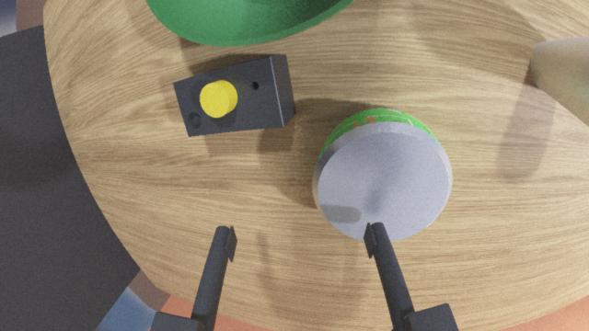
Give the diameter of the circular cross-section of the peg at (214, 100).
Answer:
around 2 cm
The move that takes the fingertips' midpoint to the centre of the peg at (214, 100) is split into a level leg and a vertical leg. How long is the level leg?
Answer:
around 8 cm
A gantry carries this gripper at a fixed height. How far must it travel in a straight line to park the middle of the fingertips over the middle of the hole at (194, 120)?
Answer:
around 9 cm
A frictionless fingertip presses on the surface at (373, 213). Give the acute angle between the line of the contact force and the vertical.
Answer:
around 0 deg
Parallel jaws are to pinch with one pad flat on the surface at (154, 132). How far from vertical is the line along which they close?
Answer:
around 0 deg
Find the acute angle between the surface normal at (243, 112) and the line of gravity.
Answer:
around 0 deg
